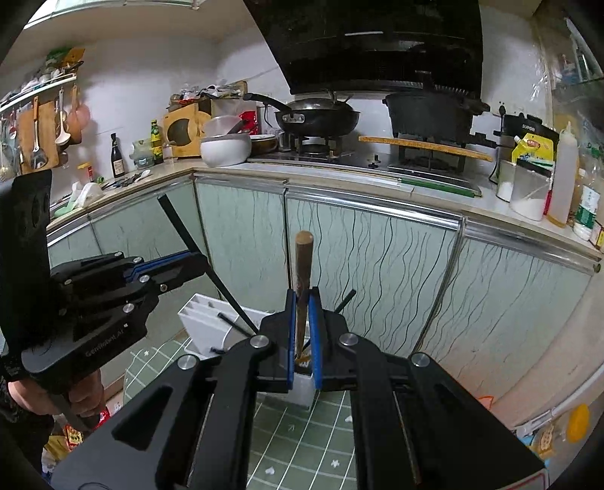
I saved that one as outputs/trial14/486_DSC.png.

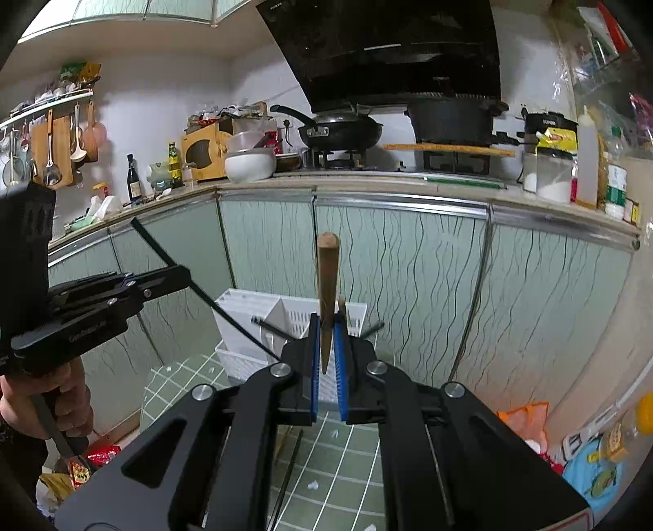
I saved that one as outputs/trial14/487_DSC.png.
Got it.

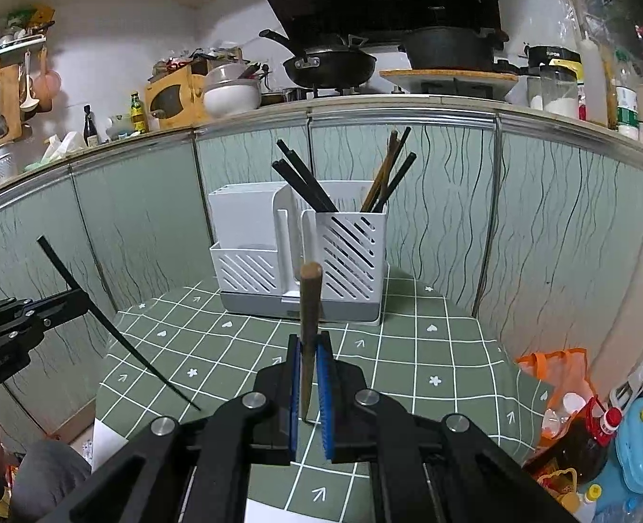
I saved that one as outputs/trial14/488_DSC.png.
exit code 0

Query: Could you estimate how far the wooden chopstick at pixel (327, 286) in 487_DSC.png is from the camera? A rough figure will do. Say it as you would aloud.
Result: Ten centimetres.
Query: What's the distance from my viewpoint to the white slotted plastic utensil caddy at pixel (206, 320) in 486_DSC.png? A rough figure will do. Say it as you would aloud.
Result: Thirty-three centimetres.
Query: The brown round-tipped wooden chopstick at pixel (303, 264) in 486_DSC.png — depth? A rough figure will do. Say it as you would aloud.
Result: Ten centimetres.
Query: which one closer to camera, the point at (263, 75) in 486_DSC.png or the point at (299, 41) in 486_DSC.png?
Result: The point at (299, 41) in 486_DSC.png.
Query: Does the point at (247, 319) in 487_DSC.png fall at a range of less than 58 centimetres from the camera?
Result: Yes.
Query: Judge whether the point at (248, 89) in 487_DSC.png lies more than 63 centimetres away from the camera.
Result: Yes.
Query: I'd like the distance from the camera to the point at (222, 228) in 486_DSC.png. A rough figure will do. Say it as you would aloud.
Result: Eighty-five centimetres.
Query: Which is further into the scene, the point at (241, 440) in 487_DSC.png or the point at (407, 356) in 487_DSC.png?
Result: The point at (407, 356) in 487_DSC.png.
